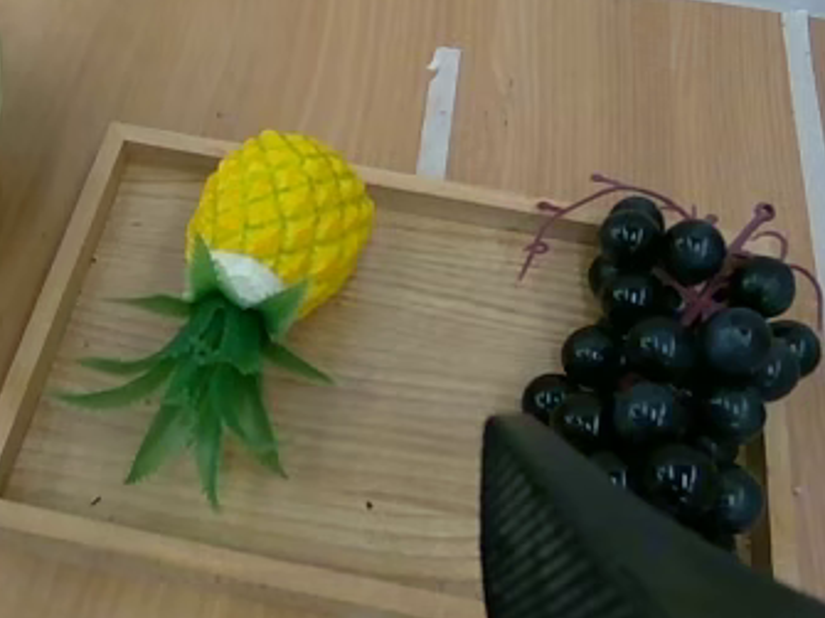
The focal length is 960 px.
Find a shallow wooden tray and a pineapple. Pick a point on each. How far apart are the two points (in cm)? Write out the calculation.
Shallow wooden tray: pixel (429, 343), depth ≈ 35.0 cm
Pineapple: pixel (281, 220), depth ≈ 31.0 cm
Offset in the image plane ≈ 7.0 cm
Depth offset = 35.0 - 31.0 = 4.0 cm
Total distance = sqrt(offset in the image plane^2 + depth offset^2) = sqrt(7.0^2 + 4.0^2) = 8.1 cm
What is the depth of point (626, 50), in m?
0.45
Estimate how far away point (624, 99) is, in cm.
42.9
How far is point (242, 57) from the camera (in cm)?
43.6
